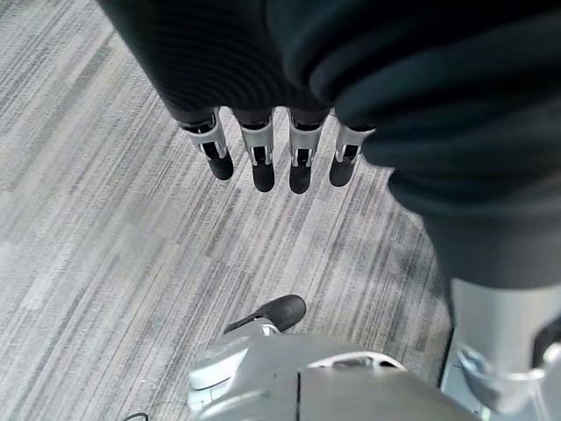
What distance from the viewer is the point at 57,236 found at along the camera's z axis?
549 millimetres

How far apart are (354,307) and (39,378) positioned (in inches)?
23.92

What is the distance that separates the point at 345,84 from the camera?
0.056 meters

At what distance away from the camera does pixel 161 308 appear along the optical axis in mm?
540

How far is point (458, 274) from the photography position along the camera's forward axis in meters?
0.073

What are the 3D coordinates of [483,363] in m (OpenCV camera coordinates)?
(0.065, 0.045, 0.090)

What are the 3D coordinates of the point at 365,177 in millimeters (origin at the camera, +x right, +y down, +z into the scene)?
(180, -113, 634)

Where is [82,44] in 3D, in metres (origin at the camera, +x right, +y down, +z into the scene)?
(-0.486, -0.432, 0.646)

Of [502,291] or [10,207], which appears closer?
[502,291]

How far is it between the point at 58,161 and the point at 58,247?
186mm

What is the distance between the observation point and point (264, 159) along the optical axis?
0.540 feet

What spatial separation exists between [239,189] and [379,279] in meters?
0.359

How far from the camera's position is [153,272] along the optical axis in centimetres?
55.2

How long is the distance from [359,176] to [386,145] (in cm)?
60.0

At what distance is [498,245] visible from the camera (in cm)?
5.7

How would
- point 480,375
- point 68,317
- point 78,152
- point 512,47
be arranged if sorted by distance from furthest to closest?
1. point 78,152
2. point 68,317
3. point 480,375
4. point 512,47

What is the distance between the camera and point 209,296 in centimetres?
55.3

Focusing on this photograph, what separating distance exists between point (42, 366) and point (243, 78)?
2.226 ft

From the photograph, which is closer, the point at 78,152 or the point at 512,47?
the point at 512,47

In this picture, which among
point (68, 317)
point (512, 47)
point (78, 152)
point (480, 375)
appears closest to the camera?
point (512, 47)

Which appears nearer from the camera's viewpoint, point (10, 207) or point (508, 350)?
point (508, 350)

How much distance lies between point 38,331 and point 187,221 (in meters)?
0.335

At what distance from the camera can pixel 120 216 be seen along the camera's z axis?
0.570 metres
